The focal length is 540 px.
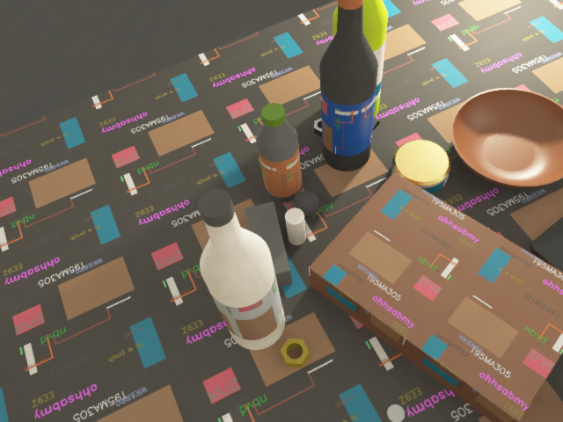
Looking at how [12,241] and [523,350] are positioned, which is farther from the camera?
[12,241]

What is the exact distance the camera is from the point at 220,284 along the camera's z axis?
54.9cm

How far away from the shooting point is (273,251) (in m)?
0.74

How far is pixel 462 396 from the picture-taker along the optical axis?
0.65 meters

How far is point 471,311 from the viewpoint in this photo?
655 millimetres

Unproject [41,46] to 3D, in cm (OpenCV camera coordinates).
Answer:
(-106.8, -73.5, 241.7)

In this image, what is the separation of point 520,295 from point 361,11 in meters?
0.39

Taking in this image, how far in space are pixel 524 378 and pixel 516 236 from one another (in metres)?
0.23

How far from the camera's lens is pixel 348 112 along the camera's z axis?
28.79 inches

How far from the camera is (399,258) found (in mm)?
700

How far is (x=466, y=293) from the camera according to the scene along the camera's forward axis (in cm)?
66.7

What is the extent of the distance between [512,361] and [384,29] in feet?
1.51

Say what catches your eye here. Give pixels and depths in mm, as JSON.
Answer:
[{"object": "nut", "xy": [291, 345], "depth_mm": 699}, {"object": "can", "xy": [422, 164], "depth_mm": 800}, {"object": "bottle", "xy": [279, 155], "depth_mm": 726}]

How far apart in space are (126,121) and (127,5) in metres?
1.82

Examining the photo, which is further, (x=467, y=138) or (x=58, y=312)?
(x=467, y=138)

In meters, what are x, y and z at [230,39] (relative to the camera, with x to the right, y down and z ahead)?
(-0.222, -0.741, 2.336)

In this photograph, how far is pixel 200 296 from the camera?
758 millimetres

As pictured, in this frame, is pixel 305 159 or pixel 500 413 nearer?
pixel 500 413
